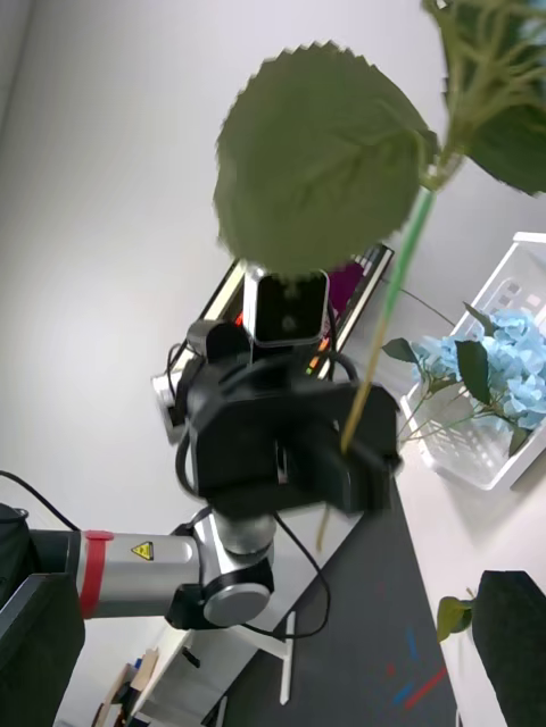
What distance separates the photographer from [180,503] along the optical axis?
269.2cm

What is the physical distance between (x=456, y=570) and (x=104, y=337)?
6.950ft

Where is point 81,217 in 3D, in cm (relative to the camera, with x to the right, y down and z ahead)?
(-92.7, -73.8, 221.8)

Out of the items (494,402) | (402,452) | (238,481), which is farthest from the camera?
(402,452)

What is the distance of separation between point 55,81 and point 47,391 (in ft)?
5.055

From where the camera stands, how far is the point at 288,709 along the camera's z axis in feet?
8.422

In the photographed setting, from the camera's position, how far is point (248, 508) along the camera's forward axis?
0.734 feet

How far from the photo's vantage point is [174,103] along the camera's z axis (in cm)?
207.7

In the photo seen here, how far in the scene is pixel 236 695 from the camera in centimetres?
337.8

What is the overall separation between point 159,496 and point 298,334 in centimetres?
263.8

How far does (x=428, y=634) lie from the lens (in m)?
1.846

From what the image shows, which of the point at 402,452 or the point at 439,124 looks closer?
the point at 402,452

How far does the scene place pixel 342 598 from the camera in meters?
2.661

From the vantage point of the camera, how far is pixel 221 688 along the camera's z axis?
3366 millimetres

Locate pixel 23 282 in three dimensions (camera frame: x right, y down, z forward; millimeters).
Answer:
(-1263, -430, 2300)

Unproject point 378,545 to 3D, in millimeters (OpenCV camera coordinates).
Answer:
(648, 1057, 2598)

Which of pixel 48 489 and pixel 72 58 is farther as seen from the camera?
pixel 48 489

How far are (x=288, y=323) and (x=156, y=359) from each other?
2.262 metres

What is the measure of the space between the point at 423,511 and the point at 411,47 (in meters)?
2.102

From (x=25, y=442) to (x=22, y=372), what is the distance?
42.8 cm

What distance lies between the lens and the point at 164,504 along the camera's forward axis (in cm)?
268.7

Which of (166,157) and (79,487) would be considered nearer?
(166,157)

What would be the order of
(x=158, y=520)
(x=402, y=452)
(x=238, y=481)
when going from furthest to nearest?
(x=158, y=520) → (x=402, y=452) → (x=238, y=481)
